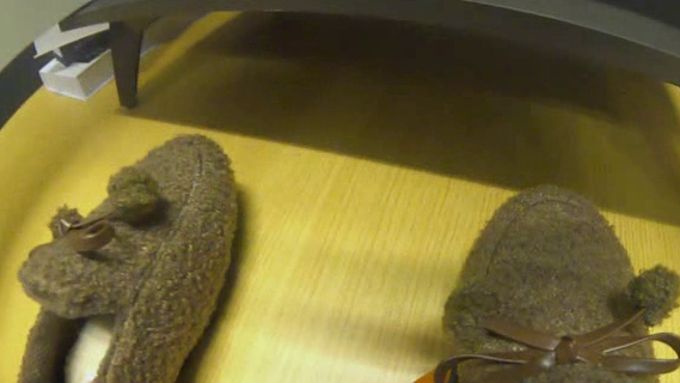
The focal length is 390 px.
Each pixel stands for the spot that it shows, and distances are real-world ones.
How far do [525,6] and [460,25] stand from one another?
0.027m

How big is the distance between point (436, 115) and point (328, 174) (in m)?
0.090

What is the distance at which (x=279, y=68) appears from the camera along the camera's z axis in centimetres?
30.9

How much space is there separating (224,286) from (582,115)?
0.277 metres

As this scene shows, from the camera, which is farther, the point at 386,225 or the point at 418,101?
the point at 418,101

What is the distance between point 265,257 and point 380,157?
0.312ft

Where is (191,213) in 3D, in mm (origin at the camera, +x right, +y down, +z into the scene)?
(-67, 10, 161)

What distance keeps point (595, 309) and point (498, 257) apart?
4.3 centimetres

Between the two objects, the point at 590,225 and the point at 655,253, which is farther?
the point at 655,253

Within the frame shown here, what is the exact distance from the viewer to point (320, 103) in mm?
270

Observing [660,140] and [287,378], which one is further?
[660,140]

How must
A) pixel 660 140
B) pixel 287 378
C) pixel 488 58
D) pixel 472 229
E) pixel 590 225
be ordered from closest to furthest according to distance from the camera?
pixel 590 225 < pixel 287 378 < pixel 472 229 < pixel 660 140 < pixel 488 58

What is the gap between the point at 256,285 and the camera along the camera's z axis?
18.3cm

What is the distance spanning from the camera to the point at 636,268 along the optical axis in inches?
6.18

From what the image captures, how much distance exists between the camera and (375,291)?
0.572 feet

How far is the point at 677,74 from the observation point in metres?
0.099

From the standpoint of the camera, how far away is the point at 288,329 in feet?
0.547

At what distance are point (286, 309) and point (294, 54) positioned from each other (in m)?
0.248

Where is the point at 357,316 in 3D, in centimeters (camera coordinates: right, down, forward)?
(0.6, 6.4, 16.7)

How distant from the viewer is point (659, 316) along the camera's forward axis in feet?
0.277

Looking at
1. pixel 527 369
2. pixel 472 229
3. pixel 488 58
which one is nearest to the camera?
pixel 527 369

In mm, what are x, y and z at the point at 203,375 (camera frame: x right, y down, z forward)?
(-73, 93, 155)

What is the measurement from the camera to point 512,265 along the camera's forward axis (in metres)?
0.124
